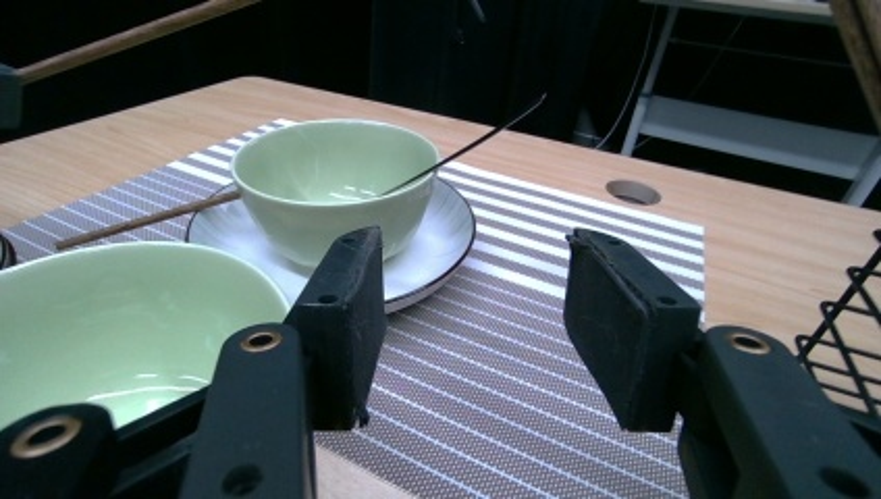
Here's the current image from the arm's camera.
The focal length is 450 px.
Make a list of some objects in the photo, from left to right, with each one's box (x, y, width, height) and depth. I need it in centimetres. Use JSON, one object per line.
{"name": "light green bowl", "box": [0, 243, 287, 185], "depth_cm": 17.1}
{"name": "striped placemat", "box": [4, 121, 700, 376], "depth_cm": 22.7}
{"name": "white plate", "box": [185, 179, 291, 135], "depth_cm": 31.2}
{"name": "light green bowl", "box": [231, 121, 207, 147], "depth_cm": 31.7}
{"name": "white metal shelf", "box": [621, 0, 260, 206], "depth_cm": 143.6}

